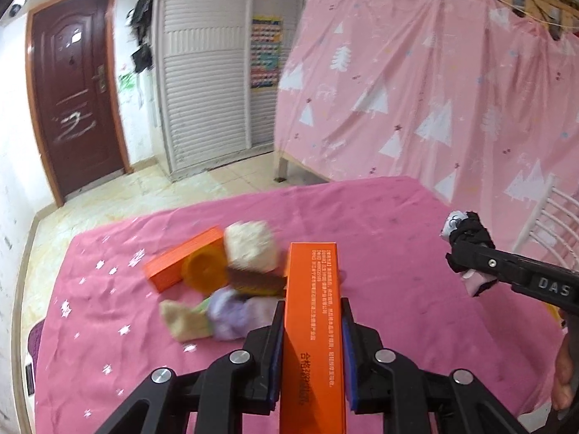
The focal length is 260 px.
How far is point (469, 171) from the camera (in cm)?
92.1
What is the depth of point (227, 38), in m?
1.40
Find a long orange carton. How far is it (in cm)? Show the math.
Location: (313, 337)
Edges: (284, 340), (342, 340)
Apparent size = 342 - 284 = 58 px
True size ≈ 2.2 cm
Distance = focal length · true size / apparent size = 260 · 2.2 / 58 = 9.9 cm
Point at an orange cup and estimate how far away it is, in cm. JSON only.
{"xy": [203, 272], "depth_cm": 20.8}
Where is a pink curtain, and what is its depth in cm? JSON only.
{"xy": [456, 98], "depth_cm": 84.9}
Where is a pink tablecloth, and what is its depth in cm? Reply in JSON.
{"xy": [101, 337], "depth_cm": 16.3}
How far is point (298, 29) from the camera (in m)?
1.23
